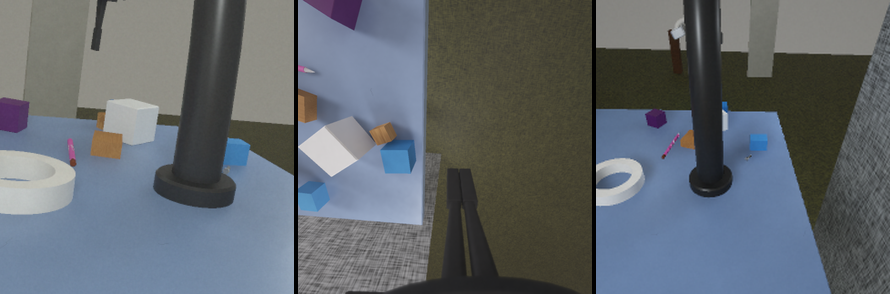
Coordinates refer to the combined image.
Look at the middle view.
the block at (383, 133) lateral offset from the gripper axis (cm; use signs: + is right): -10.1
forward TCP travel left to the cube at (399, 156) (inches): 2.7
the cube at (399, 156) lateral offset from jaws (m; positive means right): -0.078
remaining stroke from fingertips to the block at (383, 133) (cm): 8.5
